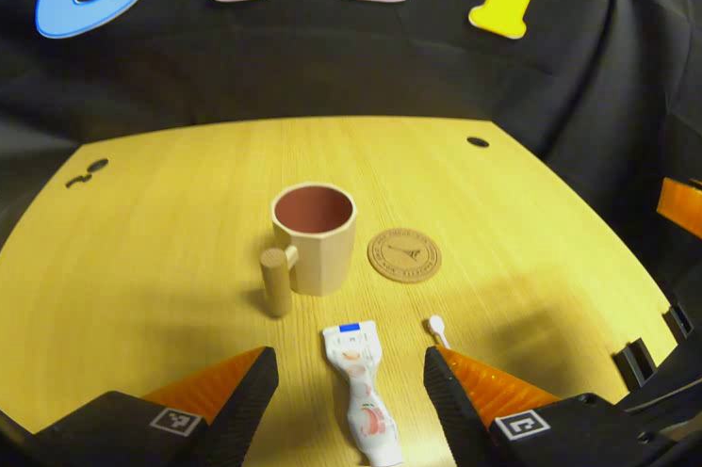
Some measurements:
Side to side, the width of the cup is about 7.0 cm.
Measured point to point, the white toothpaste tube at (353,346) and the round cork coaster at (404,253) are 14.8 cm apart.
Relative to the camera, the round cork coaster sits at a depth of 35.8 cm.
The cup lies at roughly 26.4 cm from the camera.
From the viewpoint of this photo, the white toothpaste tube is 25.3 cm away.
